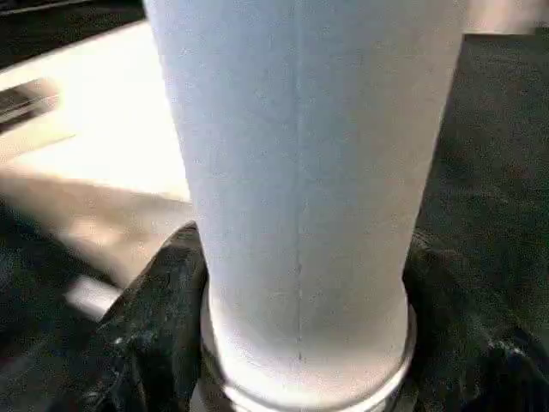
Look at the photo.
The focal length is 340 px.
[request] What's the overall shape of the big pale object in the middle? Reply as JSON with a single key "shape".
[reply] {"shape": "tapered cylinder"}
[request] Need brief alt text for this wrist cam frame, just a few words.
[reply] Close-up of a pale tube between black gripper parts
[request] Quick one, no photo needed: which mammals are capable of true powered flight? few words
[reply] Only bats
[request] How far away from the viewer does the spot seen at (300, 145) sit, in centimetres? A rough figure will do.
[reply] Approximately 5 cm.
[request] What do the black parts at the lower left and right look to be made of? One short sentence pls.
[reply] They look like shiny black plastic or rubber.
